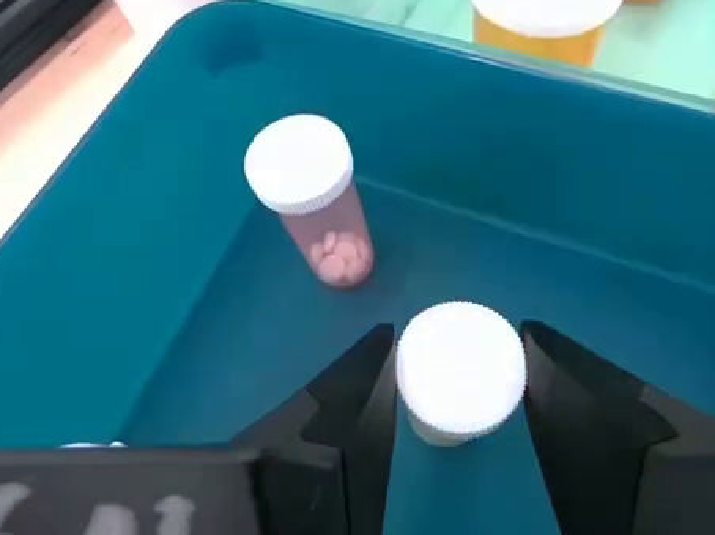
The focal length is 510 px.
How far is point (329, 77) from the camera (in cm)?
16.3
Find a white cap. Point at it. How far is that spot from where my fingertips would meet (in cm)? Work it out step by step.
Where the fingertips would meet: pixel (456, 346), depth ≈ 11.0 cm
White cap: pixel (460, 372), depth ≈ 10.3 cm
Forward = object depth - fingertip depth = 10.3 - 11.0 = -0.7 cm
Right of the fingertips ≈ 0.0 cm
Down from the fingertips ≈ 0.4 cm
Total distance = sqrt(forward^2 + right^2 + down^2) = sqrt((-0.7)^2 + 0.0^2 + 0.4^2) = 0.8 cm
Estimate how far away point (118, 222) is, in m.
0.14
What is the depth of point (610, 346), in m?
0.17
